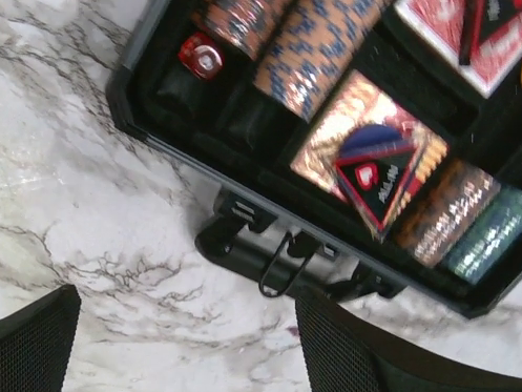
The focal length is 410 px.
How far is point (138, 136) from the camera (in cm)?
20.2
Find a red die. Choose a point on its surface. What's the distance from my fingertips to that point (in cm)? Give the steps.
Where the fingertips would meet: pixel (186, 294), depth ≈ 14.9 cm
Red die: pixel (200, 56), depth ≈ 21.4 cm
Ahead = object depth - fingertip depth = 21.4 - 14.9 = 6.5 cm
Right of the fingertips ≈ 0.4 cm
Down from the fingertips ≈ -11.6 cm
Straight-line distance = √(ahead² + right² + down²) = √(6.5² + 0.4² + (-11.6)²) = 13.3 cm
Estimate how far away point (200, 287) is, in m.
0.313
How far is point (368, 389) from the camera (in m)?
0.085
